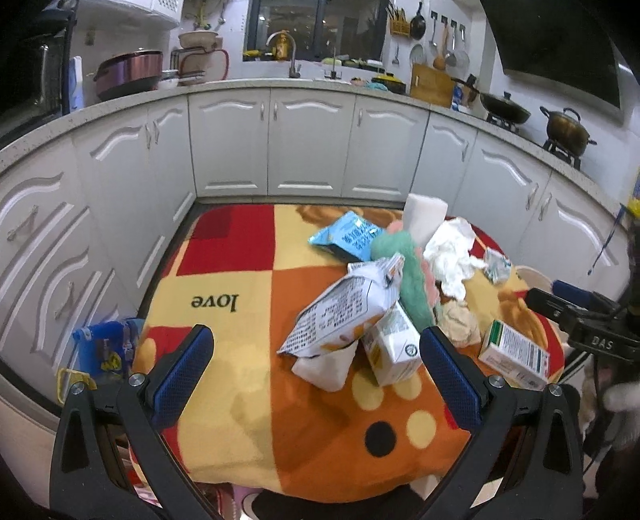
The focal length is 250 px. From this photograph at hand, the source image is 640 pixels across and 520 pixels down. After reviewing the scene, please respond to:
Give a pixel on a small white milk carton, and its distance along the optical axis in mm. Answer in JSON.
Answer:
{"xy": [393, 352], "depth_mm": 172}

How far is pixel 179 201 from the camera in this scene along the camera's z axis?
1.12 m

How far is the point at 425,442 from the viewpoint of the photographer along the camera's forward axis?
154 millimetres

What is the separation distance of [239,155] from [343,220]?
1.18 meters

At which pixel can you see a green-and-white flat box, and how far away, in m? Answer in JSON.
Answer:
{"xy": [514, 356], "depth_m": 0.189}

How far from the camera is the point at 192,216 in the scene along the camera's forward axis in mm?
1261

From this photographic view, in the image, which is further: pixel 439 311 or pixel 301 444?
pixel 439 311

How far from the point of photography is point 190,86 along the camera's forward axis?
0.91m

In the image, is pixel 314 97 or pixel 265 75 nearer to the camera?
pixel 314 97

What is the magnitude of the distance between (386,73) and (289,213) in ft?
5.55

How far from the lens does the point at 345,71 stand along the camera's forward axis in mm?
1373

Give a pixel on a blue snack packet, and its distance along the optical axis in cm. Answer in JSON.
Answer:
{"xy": [348, 236], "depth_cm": 30.9}

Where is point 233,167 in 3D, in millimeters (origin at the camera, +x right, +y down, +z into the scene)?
(-487, -545, 1297)

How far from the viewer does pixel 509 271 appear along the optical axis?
11.48 inches

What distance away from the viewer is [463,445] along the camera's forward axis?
146 millimetres

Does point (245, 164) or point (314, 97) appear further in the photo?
point (245, 164)

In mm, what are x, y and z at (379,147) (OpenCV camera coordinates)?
(365, -672, 1309)

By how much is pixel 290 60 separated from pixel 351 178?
100.3cm

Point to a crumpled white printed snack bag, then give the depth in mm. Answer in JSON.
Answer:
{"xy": [339, 316], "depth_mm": 155}

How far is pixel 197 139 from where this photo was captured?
1139 millimetres

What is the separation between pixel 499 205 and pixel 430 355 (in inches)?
39.28
